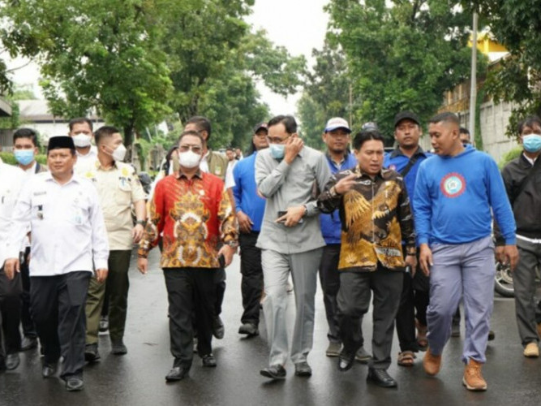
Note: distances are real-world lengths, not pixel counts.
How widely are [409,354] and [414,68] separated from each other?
37062mm

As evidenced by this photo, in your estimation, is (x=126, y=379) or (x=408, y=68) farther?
(x=408, y=68)

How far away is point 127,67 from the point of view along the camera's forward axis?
93.6ft

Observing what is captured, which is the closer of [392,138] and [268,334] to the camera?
[268,334]

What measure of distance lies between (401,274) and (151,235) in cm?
202

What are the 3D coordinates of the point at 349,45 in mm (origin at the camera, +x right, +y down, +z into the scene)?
(3828, -7597, 44738)

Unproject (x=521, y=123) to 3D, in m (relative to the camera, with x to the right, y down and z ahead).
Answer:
(2.36, -0.75, 8.74)

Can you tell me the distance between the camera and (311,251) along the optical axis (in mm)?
7381

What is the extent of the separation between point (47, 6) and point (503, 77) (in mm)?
14746

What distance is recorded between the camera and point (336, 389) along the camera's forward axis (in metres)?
6.98

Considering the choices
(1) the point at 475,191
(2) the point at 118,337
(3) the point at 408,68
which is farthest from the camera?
(3) the point at 408,68

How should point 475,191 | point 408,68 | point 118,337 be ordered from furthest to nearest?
1. point 408,68
2. point 118,337
3. point 475,191

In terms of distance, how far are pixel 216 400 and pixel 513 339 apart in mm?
3459

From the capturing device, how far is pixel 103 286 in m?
8.16

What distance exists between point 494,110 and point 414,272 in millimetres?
33336

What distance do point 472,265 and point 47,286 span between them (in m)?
3.26

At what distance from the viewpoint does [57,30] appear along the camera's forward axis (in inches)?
1105

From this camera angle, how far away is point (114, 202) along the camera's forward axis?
8.34 metres

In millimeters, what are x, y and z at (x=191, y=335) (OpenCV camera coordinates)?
(-633, 1056, 7392)

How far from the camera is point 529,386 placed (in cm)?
702

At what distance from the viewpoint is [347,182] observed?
691cm

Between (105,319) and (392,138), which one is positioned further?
(392,138)

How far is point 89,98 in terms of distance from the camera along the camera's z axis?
98.4ft
